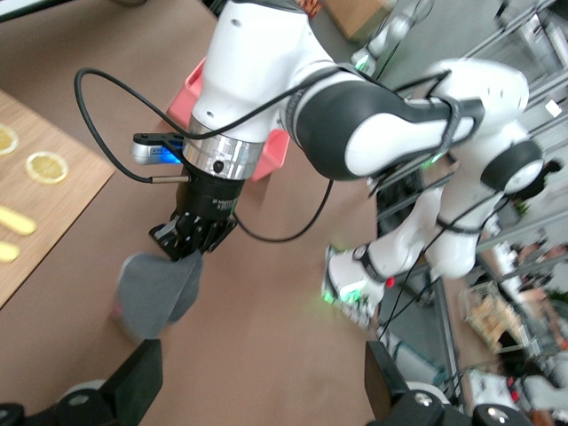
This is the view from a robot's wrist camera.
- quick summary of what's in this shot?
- A white robot arm is holding a grey cloth-like item over a brown table, with a wooden board at the left and more lab equipment in the background.
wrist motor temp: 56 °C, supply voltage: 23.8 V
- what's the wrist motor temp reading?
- The wrist motor is at 56 °C.
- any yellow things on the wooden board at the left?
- Yes, there are several yellow items on the board.
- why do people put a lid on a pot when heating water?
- A lid traps heat and steam, so the water boils faster.
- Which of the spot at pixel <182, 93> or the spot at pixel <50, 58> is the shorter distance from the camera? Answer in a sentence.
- The spot at pixel <50, 58> is closer to the camera.
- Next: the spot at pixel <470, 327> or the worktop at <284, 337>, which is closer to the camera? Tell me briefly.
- Should be the worktop at <284, 337>.
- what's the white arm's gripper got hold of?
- a grey cloth-like item
